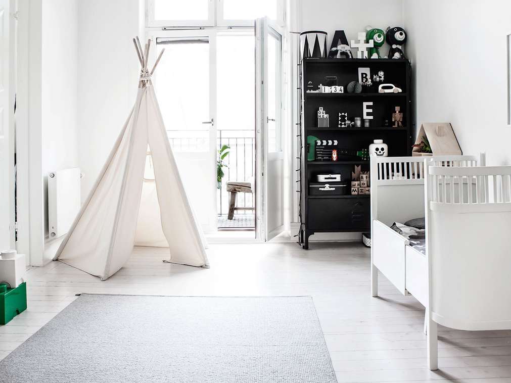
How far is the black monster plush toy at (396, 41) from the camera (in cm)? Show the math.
Edge pixels: (396, 26), (396, 59)
Physical size ≈ 29.8 cm
Apparent size = 59 − 26 = 33 px
Focal length ≈ 430 px
Depth = focal length × physical size ÷ apparent size = 430 × 29.8 ÷ 33 = 388.3 cm
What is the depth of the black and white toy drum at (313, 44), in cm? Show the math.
Edge pixels: (313, 30), (313, 58)
Physical size ≈ 25.7 cm
Apparent size = 58 − 30 = 28 px
Depth = focal length × physical size ÷ apparent size = 430 × 25.7 ÷ 28 = 394.7 cm
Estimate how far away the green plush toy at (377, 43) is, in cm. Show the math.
Edge pixels: (375, 28), (375, 58)
Physical size ≈ 27.8 cm
Apparent size = 58 − 28 = 30 px
Depth = focal length × physical size ÷ apparent size = 430 × 27.8 ÷ 30 = 398.5 cm
